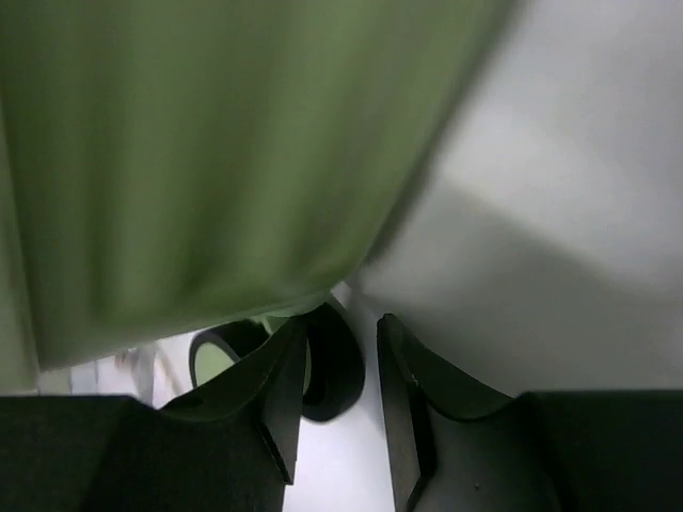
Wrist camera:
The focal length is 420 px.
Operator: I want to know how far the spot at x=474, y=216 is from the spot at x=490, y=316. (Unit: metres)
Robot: 0.030 m
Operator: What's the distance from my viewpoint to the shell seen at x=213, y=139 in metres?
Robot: 0.096 m
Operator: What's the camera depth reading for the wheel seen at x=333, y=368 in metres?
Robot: 0.162 m
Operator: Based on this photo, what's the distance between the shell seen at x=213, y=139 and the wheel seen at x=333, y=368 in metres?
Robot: 0.100 m
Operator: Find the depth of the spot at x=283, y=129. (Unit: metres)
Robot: 0.103 m
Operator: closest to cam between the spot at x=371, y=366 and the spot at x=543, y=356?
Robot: the spot at x=543, y=356
